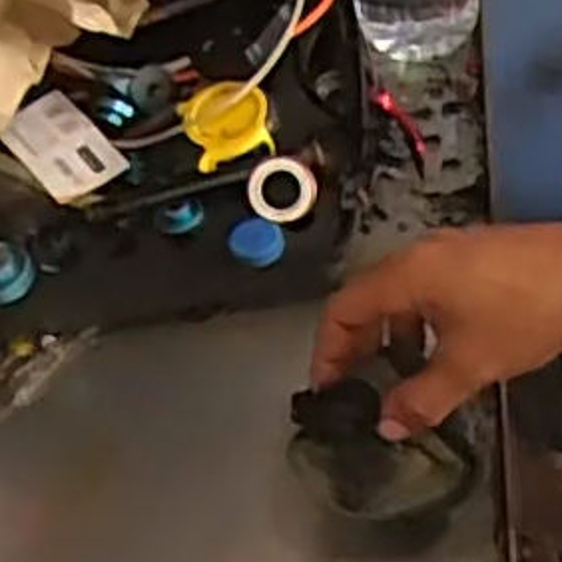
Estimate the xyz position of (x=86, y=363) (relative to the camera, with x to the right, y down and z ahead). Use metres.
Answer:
(-0.115, 0.048, 0.708)

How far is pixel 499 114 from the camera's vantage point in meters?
1.115

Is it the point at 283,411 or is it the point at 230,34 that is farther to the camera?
the point at 230,34

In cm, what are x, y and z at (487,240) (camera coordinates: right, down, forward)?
(9.6, -1.9, 53.0)

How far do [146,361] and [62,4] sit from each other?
21.5 cm

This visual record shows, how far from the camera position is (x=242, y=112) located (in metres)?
0.702

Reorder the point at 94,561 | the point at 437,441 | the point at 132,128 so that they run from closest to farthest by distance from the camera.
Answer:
1. the point at 437,441
2. the point at 94,561
3. the point at 132,128

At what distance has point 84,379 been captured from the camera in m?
0.702

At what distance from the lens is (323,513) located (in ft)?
2.051

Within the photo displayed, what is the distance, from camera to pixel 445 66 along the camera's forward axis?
80.6cm

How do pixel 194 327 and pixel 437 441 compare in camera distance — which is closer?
pixel 437 441

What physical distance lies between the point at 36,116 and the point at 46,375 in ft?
0.562

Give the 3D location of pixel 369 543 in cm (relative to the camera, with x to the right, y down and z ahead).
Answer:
(4.8, 13.8, 61.7)

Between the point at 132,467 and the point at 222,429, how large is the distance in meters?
0.054

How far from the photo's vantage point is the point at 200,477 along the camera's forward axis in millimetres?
661

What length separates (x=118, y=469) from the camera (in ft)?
2.204

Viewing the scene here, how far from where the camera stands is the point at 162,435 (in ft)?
2.223

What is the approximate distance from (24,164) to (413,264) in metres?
0.306

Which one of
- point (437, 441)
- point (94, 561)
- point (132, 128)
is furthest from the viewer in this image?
point (132, 128)

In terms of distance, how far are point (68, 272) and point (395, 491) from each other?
0.838ft

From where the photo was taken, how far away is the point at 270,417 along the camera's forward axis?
0.660 meters

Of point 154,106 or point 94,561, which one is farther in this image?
point 154,106

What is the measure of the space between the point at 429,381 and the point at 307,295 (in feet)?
0.574
